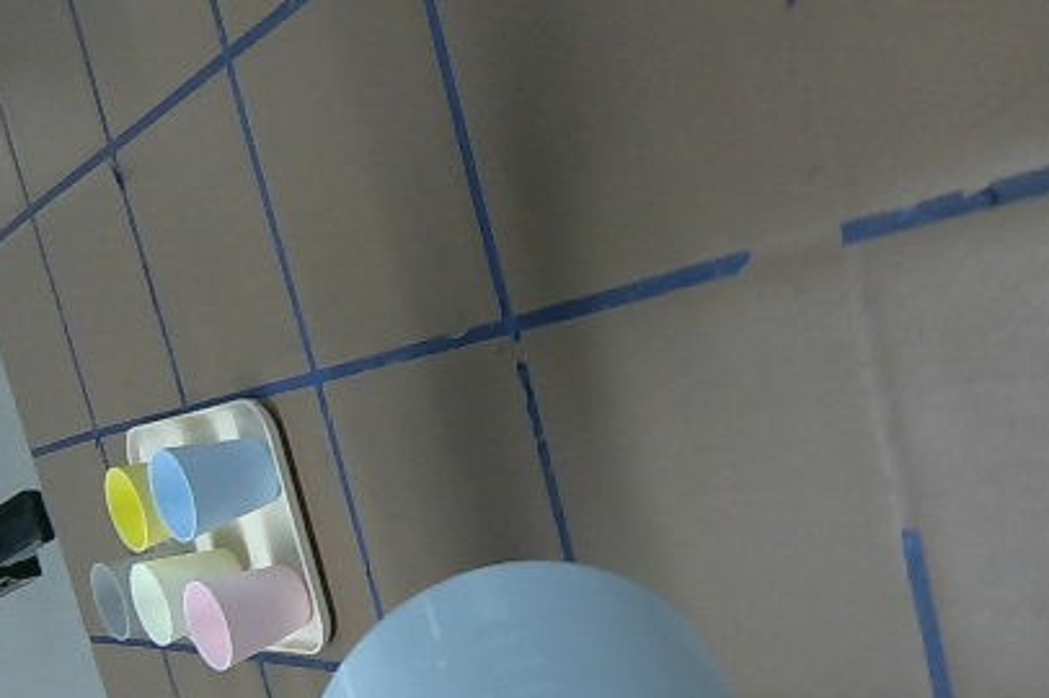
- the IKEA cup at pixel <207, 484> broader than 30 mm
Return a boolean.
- True
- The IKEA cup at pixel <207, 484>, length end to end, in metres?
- 0.096 m
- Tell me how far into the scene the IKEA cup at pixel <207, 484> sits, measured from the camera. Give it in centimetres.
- 93.0 cm
